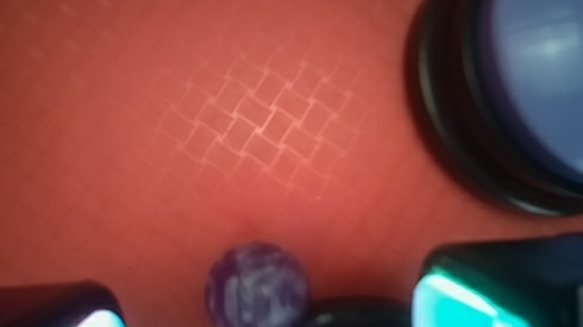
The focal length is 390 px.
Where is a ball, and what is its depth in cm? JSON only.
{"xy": [256, 289], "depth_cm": 8.9}
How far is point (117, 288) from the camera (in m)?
0.109
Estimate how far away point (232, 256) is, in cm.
9.6
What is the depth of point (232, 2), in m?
0.119
